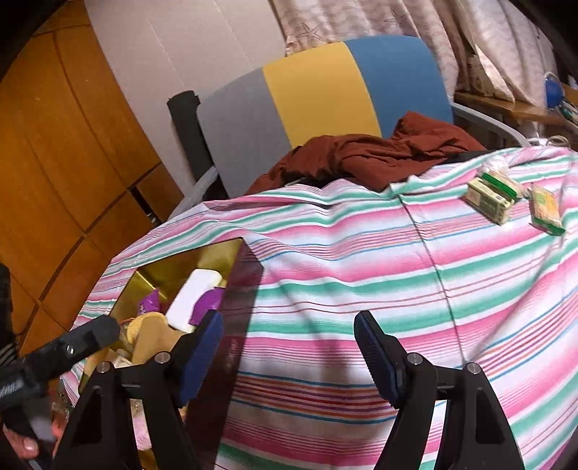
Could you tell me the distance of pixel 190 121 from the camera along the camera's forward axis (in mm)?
927

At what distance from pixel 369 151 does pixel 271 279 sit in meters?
0.26

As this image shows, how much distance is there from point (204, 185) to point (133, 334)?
780 millimetres

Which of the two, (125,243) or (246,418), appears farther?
(125,243)

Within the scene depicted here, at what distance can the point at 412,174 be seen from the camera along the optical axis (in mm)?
293

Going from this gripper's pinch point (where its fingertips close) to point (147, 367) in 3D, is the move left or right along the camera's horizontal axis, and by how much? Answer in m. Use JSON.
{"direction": "left", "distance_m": 0.055}

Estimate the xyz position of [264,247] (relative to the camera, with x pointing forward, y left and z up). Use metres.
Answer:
(0.297, 0.031, 0.007)

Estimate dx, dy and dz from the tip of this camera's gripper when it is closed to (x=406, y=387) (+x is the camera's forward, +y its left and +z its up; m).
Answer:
(-0.069, -0.041, -0.011)

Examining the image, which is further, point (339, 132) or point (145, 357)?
point (339, 132)

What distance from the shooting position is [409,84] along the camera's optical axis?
23.75 inches

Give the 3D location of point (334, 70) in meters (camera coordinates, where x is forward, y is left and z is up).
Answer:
(0.645, -0.187, 0.723)

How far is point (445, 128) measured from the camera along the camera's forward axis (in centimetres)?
43.2

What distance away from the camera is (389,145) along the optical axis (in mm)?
339

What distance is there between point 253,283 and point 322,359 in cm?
12.3

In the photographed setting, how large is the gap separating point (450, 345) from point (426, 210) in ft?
0.60

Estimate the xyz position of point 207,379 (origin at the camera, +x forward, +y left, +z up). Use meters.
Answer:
(0.153, 0.065, -0.103)

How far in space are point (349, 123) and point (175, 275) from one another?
815 mm

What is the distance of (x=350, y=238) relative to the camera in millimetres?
268

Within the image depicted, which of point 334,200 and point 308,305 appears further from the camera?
point 334,200

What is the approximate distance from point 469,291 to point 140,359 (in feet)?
1.12

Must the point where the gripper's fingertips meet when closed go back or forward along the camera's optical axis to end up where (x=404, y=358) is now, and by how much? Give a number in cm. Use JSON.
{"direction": "back", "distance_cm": 5.5}

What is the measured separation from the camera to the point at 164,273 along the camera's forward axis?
358 millimetres

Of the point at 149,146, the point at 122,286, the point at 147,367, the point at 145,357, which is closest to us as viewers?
the point at 147,367

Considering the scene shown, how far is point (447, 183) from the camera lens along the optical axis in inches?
10.56

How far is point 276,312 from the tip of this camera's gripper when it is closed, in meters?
0.10

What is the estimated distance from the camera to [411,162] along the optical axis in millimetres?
323

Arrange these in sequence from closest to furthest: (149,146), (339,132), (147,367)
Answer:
(147,367) → (339,132) → (149,146)
